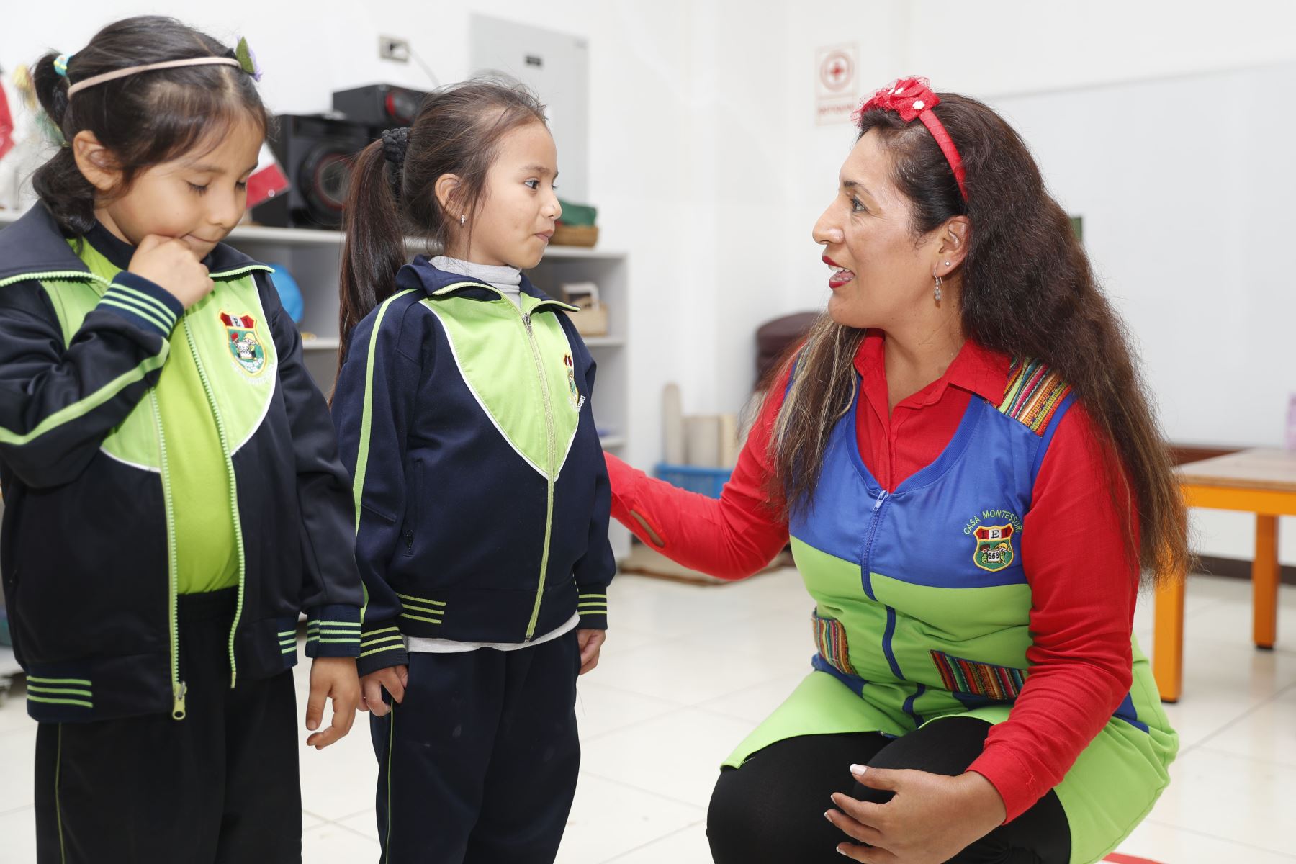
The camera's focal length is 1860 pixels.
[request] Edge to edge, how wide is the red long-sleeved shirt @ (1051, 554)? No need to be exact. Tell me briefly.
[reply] About 0.5 metres across.
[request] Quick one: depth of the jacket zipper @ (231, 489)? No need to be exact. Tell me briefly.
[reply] Roughly 1.6 metres.
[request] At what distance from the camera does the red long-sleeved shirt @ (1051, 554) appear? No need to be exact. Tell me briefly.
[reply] Depth: 1.8 metres.
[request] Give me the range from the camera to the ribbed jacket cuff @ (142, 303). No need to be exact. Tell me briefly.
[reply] Looks like 1.5 metres.
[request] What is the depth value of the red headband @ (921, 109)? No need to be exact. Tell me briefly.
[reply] Somewhere near 1.9 metres.
